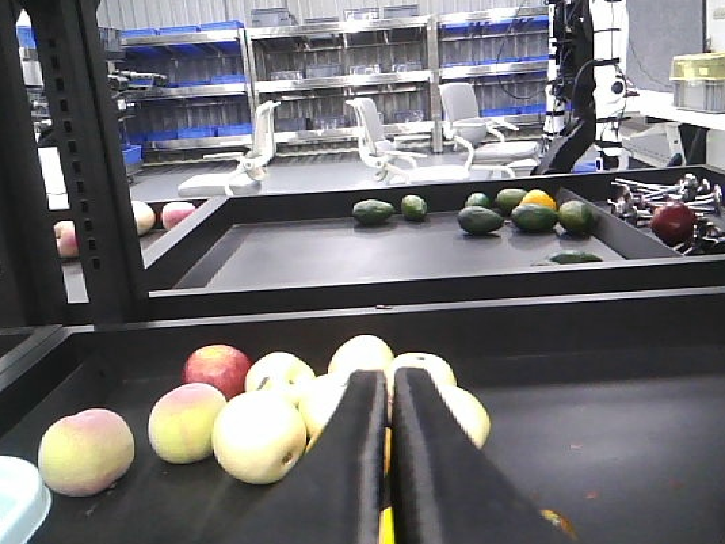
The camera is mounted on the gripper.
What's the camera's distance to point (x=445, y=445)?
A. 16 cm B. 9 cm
B. 9 cm
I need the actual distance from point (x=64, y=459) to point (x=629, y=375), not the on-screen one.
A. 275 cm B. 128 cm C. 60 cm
C. 60 cm
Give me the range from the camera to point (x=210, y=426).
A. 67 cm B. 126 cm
A. 67 cm
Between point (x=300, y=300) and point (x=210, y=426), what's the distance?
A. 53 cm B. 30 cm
B. 30 cm
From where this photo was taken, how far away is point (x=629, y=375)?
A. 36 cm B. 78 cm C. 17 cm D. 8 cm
B. 78 cm
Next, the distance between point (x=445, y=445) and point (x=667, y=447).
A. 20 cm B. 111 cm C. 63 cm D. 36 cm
C. 63 cm
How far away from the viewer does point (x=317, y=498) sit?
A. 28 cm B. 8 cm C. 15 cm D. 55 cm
B. 8 cm
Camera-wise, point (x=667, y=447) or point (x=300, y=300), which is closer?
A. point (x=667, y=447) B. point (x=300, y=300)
A. point (x=667, y=447)
